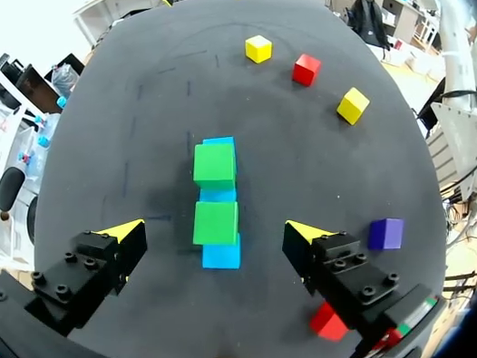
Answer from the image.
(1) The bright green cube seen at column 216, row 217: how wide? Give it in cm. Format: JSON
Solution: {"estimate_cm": 2.9}
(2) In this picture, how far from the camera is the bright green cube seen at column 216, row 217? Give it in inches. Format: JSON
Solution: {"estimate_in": 5.0}
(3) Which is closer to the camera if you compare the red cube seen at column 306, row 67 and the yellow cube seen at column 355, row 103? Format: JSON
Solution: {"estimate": "yellow cube"}
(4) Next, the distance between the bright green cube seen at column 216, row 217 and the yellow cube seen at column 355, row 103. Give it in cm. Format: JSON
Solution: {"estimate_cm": 20.5}
